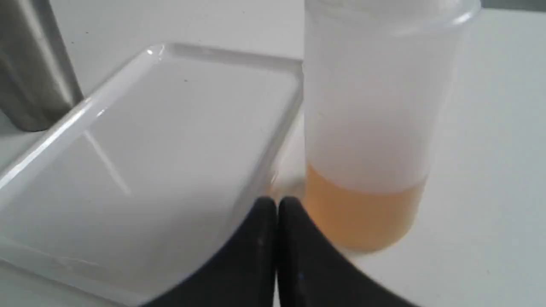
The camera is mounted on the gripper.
**Question:** Depth reading at the point at (271, 138)?
**Answer:** 12.5 inches

**Question:** Depth estimate for the point at (489, 44), please.
**Answer:** 16.8 inches

**Question:** Which is the more faraway one, the point at (516, 212) or the point at (161, 128)?
**Answer:** the point at (161, 128)

